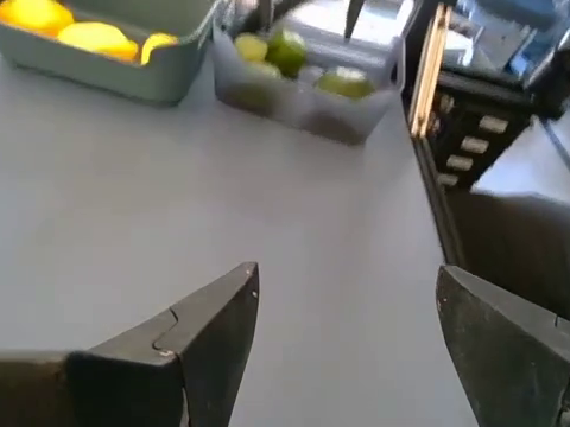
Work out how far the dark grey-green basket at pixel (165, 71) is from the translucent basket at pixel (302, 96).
roughly 12.9 cm
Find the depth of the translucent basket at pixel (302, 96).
That's 38.3 cm.
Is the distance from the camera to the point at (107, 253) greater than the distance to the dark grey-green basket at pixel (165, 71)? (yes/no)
no
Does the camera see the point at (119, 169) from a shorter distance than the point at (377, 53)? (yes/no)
yes
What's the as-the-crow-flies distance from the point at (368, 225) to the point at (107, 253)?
Somewhere around 22.2 cm.
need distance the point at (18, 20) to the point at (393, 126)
Looks like 39.2 cm.
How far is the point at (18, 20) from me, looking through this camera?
Depth: 34.7 cm.
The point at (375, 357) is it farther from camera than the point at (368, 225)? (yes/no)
no
